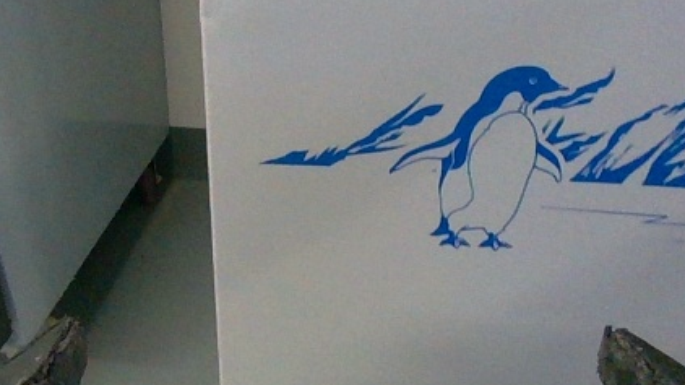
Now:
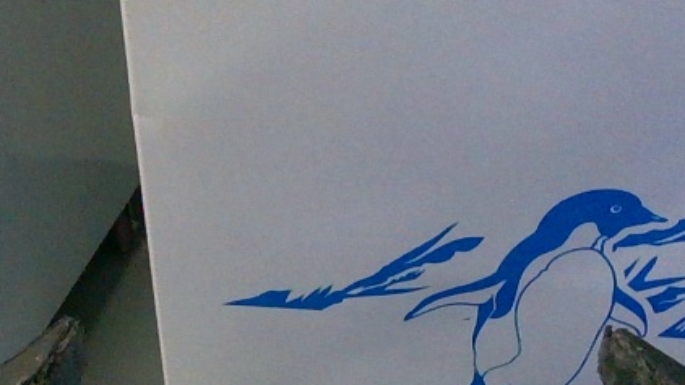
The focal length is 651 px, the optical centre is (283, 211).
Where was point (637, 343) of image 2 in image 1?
on the gripper
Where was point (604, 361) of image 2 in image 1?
on the gripper
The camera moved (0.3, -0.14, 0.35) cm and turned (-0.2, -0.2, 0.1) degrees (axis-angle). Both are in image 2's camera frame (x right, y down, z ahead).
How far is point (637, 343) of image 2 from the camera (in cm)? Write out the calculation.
Same point in image 1: it moves with the camera, so can't triangulate
Estimated depth: about 9.2 cm
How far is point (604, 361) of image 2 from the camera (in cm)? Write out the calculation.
Same point in image 1: it moves with the camera, so can't triangulate
Estimated depth: about 10.0 cm
